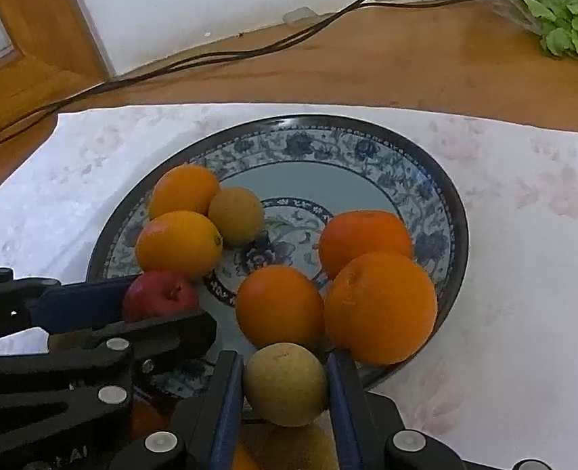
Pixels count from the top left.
Estimate how far from the lens the pear at (285, 384) is. Roughly is fine. Write numbers in words.
=> Eleven centimetres
Please report the distance between the lens and pixel (386, 164). Roughly is fine. Write numbers in words.
=> Twenty-one centimetres
How much distance lies between pixel (319, 202) and the pear at (285, 384), point to point? Roughly is fine. Write numbers in words.
=> Twelve centimetres
Please estimate how far pixel (301, 38) lies from pixel (386, 164). Roughly is fine. Write numbers in words.
=> Twenty-six centimetres
